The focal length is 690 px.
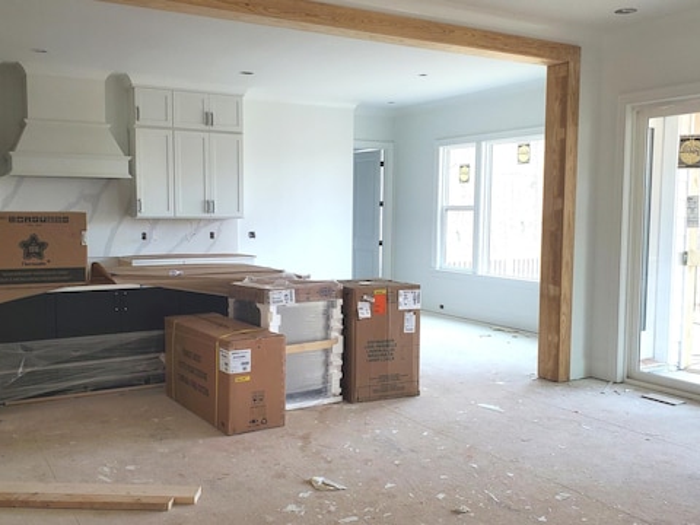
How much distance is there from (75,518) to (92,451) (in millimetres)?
802

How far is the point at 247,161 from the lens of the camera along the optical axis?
7.96 m

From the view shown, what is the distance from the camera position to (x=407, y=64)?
20.7 feet

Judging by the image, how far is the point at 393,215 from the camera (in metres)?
9.39

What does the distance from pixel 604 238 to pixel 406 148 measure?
427cm

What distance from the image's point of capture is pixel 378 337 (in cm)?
469

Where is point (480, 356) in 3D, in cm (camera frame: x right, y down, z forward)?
(117, 84, 616)

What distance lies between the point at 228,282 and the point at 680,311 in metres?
3.31

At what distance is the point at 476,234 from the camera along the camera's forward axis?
8.12 m

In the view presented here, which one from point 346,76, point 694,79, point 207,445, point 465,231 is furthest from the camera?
point 465,231

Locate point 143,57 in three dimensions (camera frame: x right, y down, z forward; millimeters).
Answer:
(-1822, -1809, 6082)

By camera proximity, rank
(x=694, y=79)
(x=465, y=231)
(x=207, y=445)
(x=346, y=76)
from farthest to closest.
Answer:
(x=465, y=231) > (x=346, y=76) > (x=694, y=79) > (x=207, y=445)

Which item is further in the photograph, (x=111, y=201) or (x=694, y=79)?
(x=111, y=201)

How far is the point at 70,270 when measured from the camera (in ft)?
14.2

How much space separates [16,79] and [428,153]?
474 centimetres

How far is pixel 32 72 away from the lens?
6.47 metres

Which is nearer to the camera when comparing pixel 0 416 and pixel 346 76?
pixel 0 416

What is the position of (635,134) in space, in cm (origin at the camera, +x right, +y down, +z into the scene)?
(212, -95, 511)

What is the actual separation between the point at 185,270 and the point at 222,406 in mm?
1570

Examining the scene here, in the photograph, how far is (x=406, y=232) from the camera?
30.3 feet

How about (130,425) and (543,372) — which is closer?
(130,425)

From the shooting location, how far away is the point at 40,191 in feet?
22.2

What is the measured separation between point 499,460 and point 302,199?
527 centimetres
